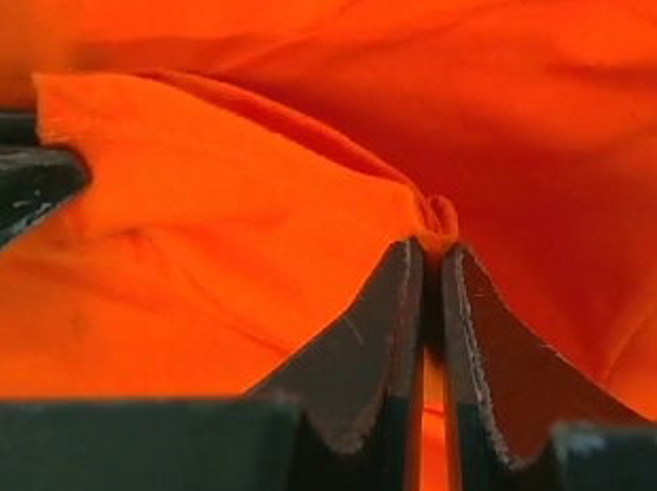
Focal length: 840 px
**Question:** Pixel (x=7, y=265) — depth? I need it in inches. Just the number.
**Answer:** 11.0

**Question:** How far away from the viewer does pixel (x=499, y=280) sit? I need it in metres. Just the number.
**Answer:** 0.194

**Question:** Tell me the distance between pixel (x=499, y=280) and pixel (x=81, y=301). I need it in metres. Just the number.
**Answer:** 0.138

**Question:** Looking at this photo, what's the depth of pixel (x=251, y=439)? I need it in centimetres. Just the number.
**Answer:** 3.4

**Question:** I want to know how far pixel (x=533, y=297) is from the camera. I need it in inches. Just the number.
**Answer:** 7.6

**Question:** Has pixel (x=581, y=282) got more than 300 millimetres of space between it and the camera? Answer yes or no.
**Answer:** No

